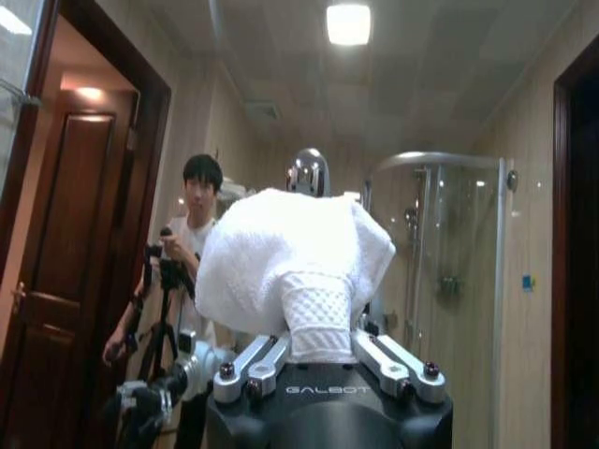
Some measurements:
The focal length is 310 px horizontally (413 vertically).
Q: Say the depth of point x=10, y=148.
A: 44.9 in
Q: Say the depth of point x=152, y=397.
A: 25.8 in
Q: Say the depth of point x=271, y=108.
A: 96.3 in
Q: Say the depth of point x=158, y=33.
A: 72.1 in
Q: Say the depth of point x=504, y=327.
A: 66.5 in
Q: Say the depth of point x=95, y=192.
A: 72.4 in
